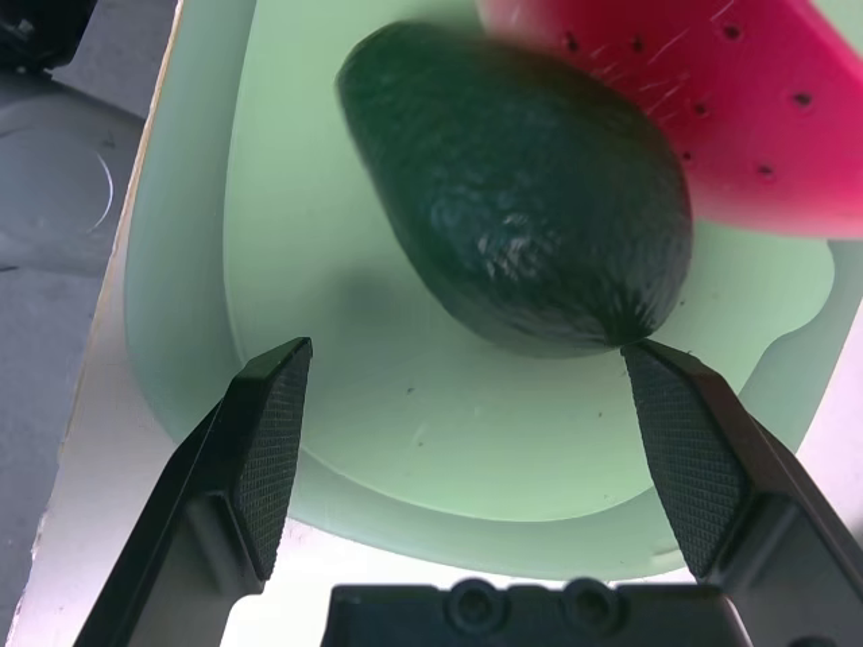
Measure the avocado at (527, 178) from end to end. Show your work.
True span ≈ 7.5 cm
Edge pixels: (466, 36), (602, 349)
Span in the image = √((602 − 466)² + (349 − 36)²) = 341 px
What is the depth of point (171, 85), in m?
0.13
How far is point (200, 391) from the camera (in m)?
0.15
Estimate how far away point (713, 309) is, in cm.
16.9
